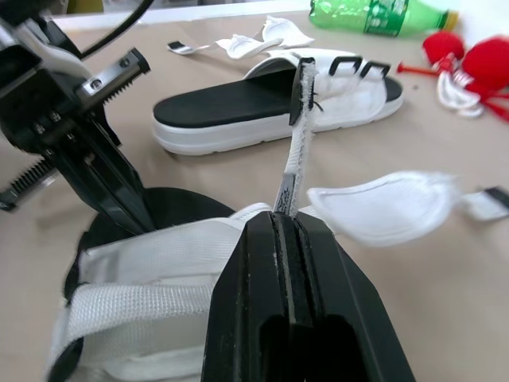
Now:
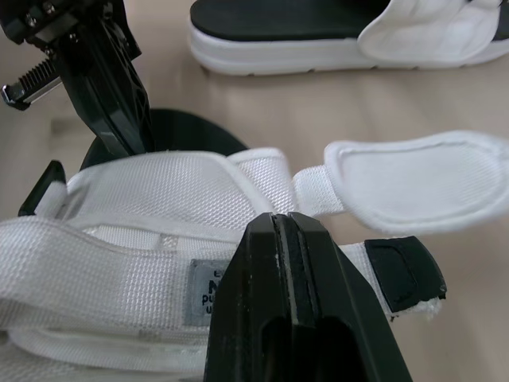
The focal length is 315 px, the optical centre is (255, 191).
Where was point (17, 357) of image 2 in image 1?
out of view
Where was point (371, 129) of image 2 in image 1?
[322, 177]
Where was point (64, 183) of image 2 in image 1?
[88, 251]
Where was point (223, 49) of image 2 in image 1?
[188, 135]
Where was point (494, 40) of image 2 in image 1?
[387, 101]
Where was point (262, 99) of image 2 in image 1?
[227, 170]
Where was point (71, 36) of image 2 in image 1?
[70, 137]
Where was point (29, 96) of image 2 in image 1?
[22, 198]
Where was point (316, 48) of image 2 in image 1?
[263, 123]
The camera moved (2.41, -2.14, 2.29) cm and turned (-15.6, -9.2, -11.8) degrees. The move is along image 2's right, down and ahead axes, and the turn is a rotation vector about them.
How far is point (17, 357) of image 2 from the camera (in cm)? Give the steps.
Same point in image 1: out of view, so can't triangulate
Depth by eye ≈ 8.0 cm
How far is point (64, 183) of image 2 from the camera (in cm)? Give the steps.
Same point in image 1: (88, 251)
Lens distortion: small
With the camera's turn undone = (88, 251) rotated by (15.6, 9.2, 11.8) degrees = (149, 136)
Parallax in x = 149 − 64 = 85 px
Pixels from centre = 149 − 255 = -106 px
Depth = (focal length × move right − pixels from centre × move ahead) ÷ parallax = (315 × 2.41 − (-106) × 2.29) ÷ 85 = (759.15 − (-242.74)) ÷ 85 = 1001.89 ÷ 85 = 11.8 cm
